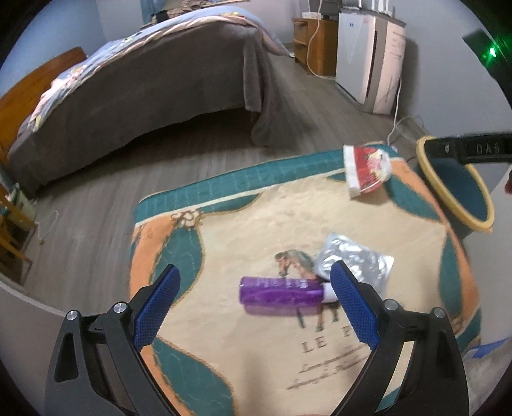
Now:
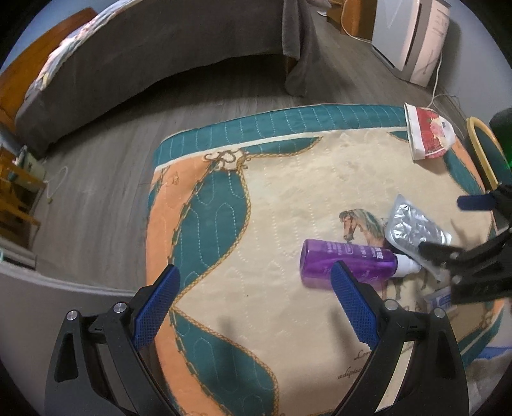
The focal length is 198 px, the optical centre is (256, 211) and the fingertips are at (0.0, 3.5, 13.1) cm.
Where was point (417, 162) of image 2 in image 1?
[354, 198]
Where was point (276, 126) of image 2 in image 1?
[225, 187]
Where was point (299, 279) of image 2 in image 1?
[242, 307]
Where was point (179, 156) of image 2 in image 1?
[152, 215]
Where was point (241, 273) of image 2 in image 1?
[199, 304]
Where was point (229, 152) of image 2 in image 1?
[189, 212]
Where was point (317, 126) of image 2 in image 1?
[259, 183]
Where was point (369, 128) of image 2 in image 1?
[306, 177]
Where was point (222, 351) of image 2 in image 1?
[188, 364]
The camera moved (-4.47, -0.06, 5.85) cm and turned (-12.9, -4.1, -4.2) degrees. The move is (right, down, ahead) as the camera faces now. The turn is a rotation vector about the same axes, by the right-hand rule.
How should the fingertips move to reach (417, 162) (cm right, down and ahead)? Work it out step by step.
Same point in image 1: (354, 198)
Lens distortion: too large to triangulate
Depth ≈ 19.2 cm
Right of the camera ≈ 21.5 cm
Down from the camera ≈ -6.6 cm
Offset = (right, down, depth) − fingertips = (21.5, -6.6, 19.2) − (0.0, 3.5, 13.1) = (21.5, -10.1, 6.1) cm
Would the fingertips close on that exact spot? no
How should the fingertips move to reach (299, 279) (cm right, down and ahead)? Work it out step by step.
Same point in image 1: (242, 307)
Lens distortion: too large to triangulate
Depth ≈ 16.6 cm
Right of the camera ≈ 3.8 cm
Down from the camera ≈ 6.1 cm
Offset = (right, down, depth) − fingertips = (3.8, 6.1, 16.6) − (0.0, 3.5, 13.1) = (3.8, 2.6, 3.5) cm
Would the fingertips close on that exact spot? no
